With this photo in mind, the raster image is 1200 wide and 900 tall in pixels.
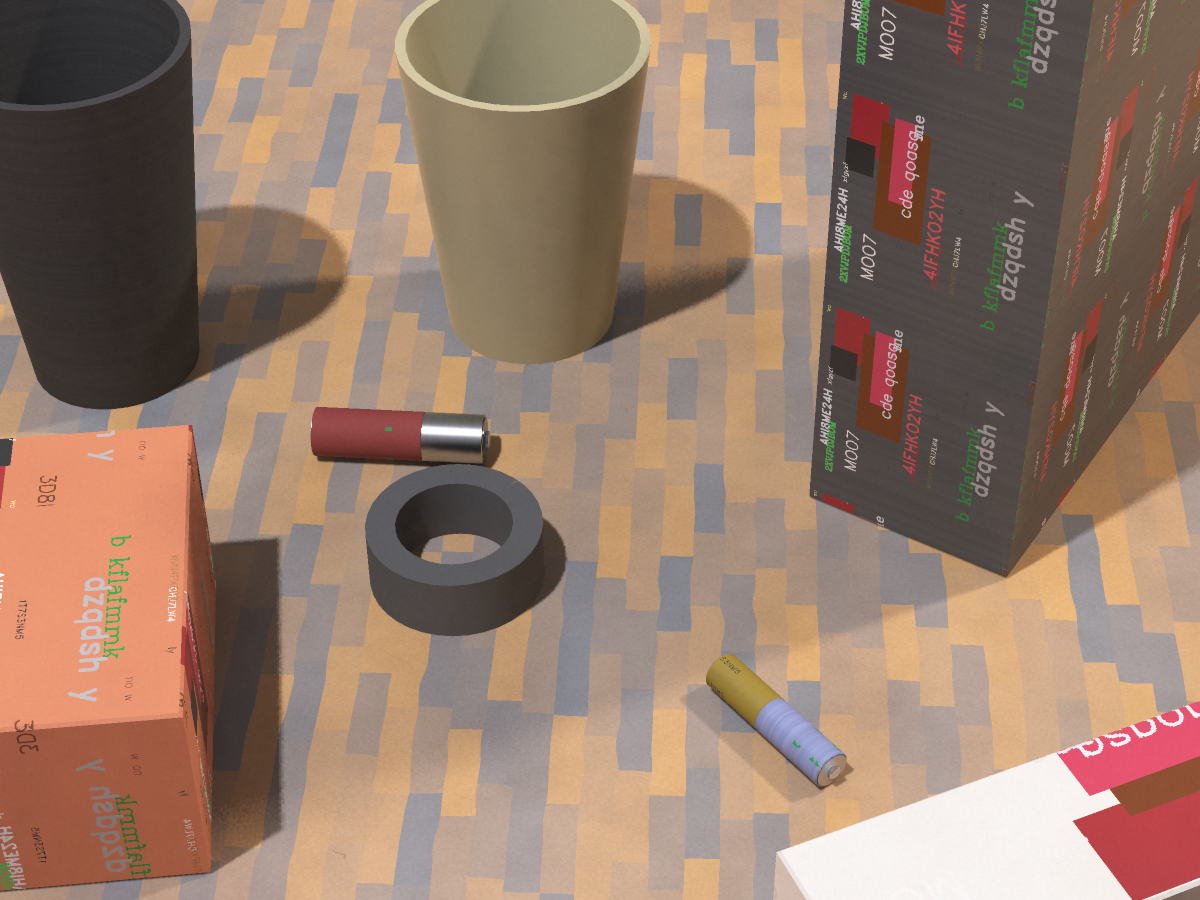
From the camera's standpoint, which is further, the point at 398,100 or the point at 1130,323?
the point at 398,100

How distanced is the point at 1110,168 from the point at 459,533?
0.675ft

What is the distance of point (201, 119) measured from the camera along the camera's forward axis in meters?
0.83

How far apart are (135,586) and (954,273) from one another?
21.8cm

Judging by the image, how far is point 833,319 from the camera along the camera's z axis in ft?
2.08

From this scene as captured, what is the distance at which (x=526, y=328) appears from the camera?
712 millimetres

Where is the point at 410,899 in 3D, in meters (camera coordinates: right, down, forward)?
(-0.046, 0.108, 0.571)

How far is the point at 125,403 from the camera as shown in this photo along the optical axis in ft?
2.32

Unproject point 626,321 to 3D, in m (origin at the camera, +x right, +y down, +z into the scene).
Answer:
(0.008, -0.040, 0.739)

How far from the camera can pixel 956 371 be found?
61.9 centimetres

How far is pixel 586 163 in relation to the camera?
671 mm

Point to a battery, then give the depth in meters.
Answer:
(400, 435), 0.681 meters

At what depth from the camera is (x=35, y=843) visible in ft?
1.85

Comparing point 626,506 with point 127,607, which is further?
point 626,506

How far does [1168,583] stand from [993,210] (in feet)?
0.43

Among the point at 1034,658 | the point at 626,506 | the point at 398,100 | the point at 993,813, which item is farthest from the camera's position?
the point at 398,100

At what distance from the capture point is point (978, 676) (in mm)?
625

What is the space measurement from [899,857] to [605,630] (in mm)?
132
